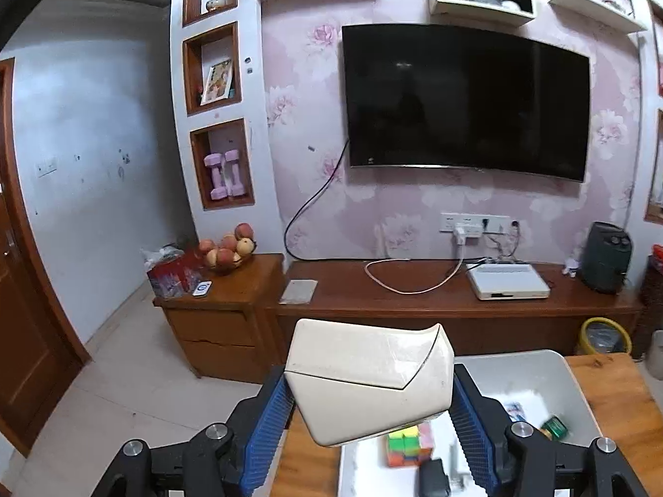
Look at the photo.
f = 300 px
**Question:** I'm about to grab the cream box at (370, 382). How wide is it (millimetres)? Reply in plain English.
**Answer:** Measured across, the cream box at (370, 382) comes to 38 mm.

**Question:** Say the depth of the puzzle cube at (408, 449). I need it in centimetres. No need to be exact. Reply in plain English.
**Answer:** The camera is separated from the puzzle cube at (408, 449) by 31 cm.

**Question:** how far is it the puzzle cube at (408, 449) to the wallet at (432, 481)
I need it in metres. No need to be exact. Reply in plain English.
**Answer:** The puzzle cube at (408, 449) and the wallet at (432, 481) are 0.05 m apart.

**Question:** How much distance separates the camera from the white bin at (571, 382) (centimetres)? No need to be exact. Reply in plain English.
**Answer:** The white bin at (571, 382) has a depth from the camera of 33 cm.

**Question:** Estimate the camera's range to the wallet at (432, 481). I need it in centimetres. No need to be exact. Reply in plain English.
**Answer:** The wallet at (432, 481) is at a depth of 30 cm.

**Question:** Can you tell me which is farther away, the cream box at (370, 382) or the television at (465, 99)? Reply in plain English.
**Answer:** Out of the cream box at (370, 382) and the television at (465, 99), the one further from the camera is the television.

